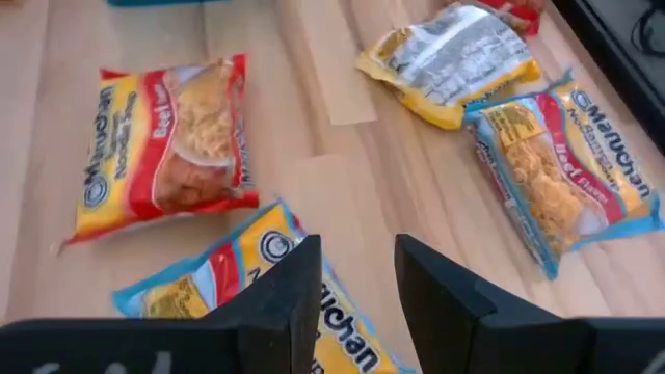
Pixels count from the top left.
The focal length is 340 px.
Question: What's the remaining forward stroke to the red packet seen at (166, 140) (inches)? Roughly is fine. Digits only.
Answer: 4

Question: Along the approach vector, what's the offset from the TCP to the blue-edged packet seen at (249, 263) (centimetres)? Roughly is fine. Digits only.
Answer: 7

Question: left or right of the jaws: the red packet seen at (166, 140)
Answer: left

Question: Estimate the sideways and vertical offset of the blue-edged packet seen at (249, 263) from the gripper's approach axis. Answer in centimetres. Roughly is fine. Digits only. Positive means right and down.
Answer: -6, 5

